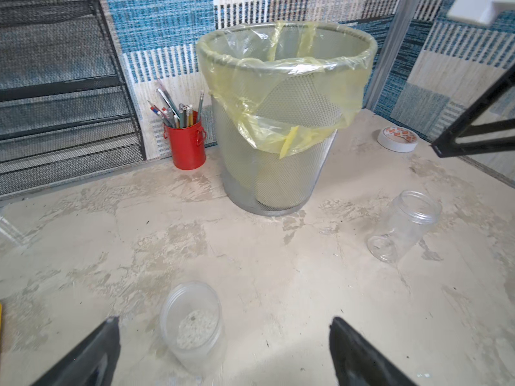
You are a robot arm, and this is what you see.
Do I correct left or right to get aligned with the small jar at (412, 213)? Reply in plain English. From what I can see, right.
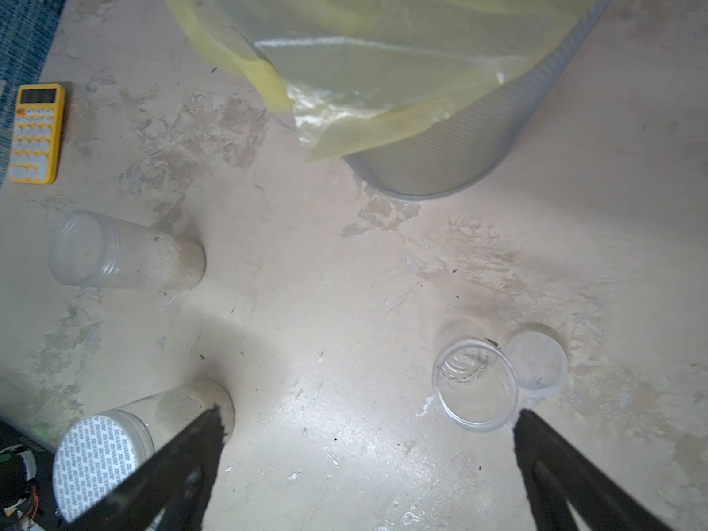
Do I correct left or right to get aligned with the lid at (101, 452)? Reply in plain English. From what I can see, left.
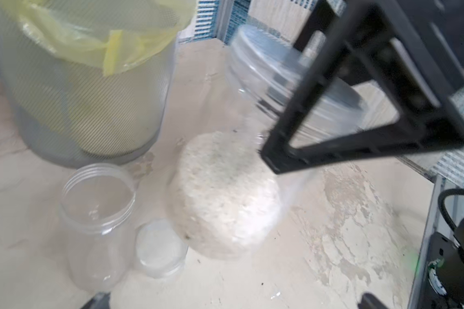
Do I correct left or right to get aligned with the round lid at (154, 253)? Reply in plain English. From what I can see, left.
